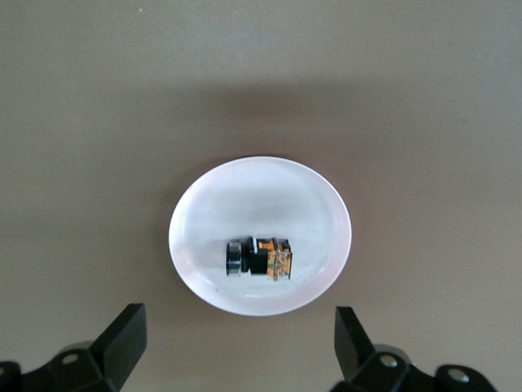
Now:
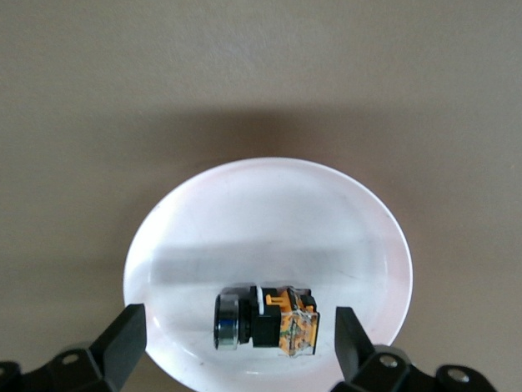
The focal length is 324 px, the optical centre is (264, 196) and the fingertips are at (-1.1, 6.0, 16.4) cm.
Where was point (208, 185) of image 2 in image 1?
[220, 173]
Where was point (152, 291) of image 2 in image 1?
[185, 242]
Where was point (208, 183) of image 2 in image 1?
[220, 172]
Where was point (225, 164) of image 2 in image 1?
[231, 161]
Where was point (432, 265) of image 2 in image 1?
[367, 226]
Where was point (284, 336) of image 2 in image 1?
[270, 267]
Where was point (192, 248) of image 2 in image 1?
[210, 213]
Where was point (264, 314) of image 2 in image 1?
[257, 253]
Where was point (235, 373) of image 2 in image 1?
[239, 296]
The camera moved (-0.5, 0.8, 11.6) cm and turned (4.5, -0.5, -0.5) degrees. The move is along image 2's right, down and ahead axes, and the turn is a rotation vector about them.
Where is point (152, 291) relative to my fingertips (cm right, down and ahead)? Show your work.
Match in image 1: (185, 242)
Lens distortion: small
With the camera's turn undone = (185, 242) rotated by (-4.5, 0.5, 0.5) degrees = (186, 267)
Shift in x = 186 - 152 = 34 px
Pixels from centre = 186 - 264 = -78 px
Depth = (focal length · move right - pixels from centre · move ahead) / shift = (324 · (-0.5) - (-78) · 11.6) / 34 = (-162 - (-904.8)) / 34 = 742.8 / 34 = 21.8 cm
Right of the camera ≈ -7.7 cm
Down from the camera ≈ 6.5 cm
From the fingertips = (right, down, depth) - fingertips = (-7.7, 6.5, 21.8) - (-1.1, 6.0, 16.4) = (-6.6, 0.5, 5.4) cm
Would the fingertips close on that exact spot? no
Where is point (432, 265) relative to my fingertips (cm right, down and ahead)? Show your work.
Match in image 1: (367, 226)
Lens distortion: small
With the camera's turn undone = (367, 226) rotated by (-4.5, 0.5, 0.5) degrees = (371, 253)
Shift in x = 371 - 432 = -61 px
Pixels from centre = 371 - 264 = 107 px
Depth = (focal length · move right - pixels from centre · move ahead) / shift = (324 · (-0.5) - 107 · 11.6) / (-61) = (-162 - 1241.2) / (-61) = -1403.2 / (-61) = 23.0 cm
Right of the camera = (x - centre x) · depth / focal length = (432 - 264) · 23.0 / 324 = 11.9 cm
Down from the camera = (y - centre y) · depth / focal length = (265 - 196) · 23.0 / 324 = 4.9 cm
From the fingertips = (right, down, depth) - fingertips = (11.9, 4.9, 23.0) - (-1.1, 6.0, 16.4) = (13.0, -1.1, 6.6) cm
Would the fingertips close on that exact spot? no
